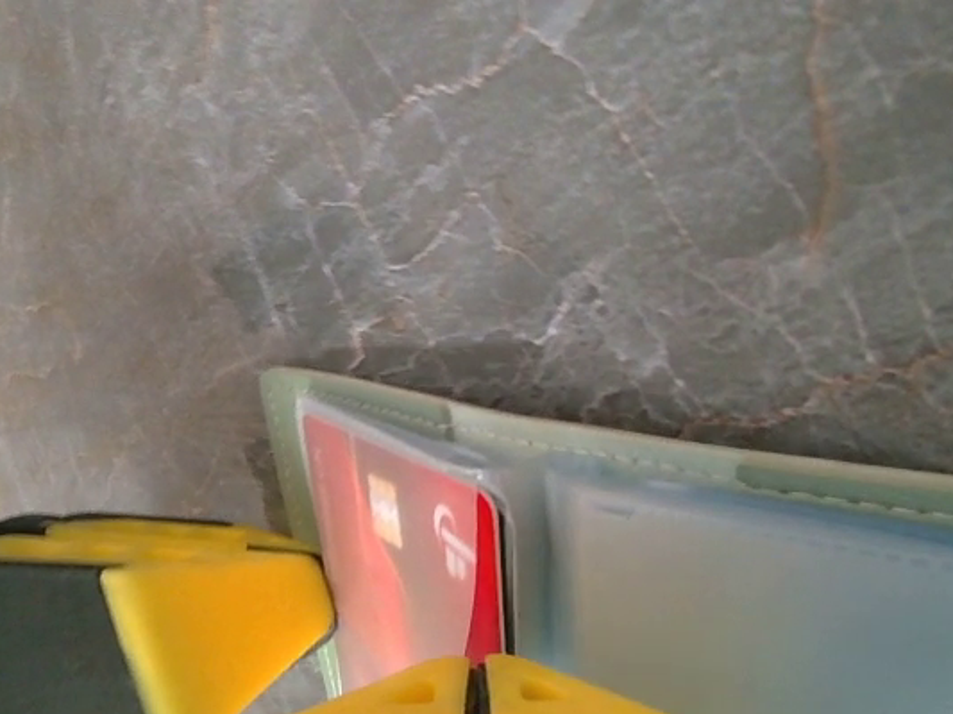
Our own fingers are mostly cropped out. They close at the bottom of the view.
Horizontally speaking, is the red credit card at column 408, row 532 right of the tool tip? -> No.
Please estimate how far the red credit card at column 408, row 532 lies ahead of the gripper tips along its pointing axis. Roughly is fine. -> About 3 cm.
